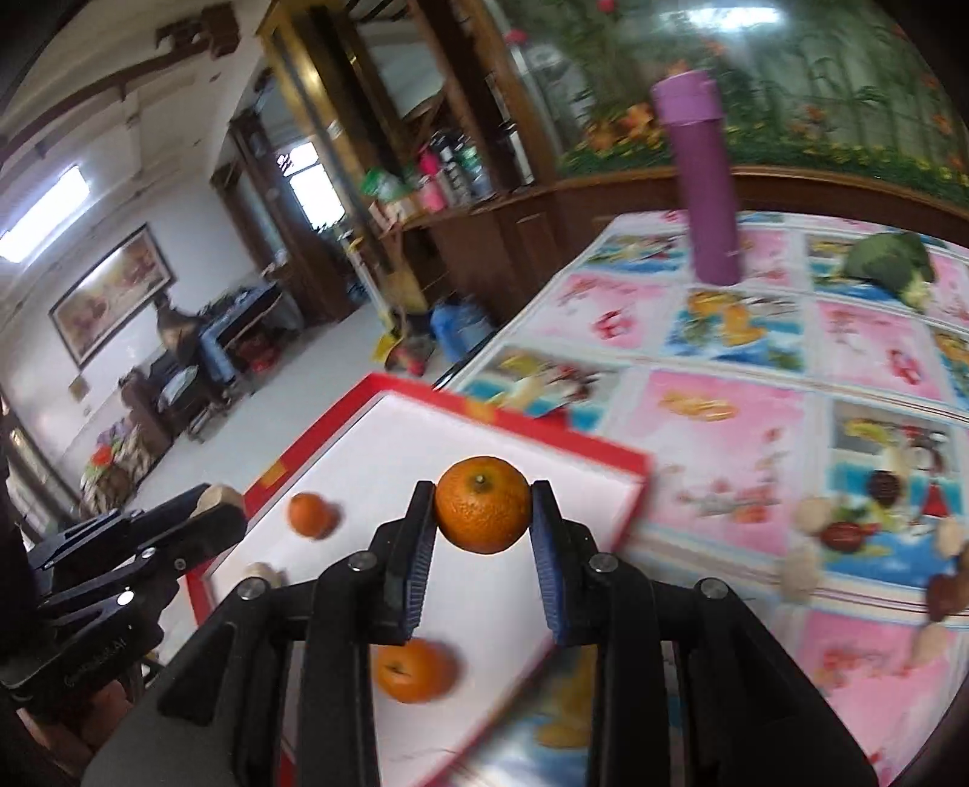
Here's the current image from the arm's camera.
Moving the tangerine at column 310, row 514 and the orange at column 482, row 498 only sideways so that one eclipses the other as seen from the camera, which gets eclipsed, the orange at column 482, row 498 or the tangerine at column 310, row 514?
the tangerine
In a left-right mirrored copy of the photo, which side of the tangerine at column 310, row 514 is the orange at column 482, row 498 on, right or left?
left
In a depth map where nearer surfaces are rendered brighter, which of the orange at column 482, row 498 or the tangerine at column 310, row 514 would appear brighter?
the orange
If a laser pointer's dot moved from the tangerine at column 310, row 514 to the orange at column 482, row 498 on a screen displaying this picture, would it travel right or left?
right
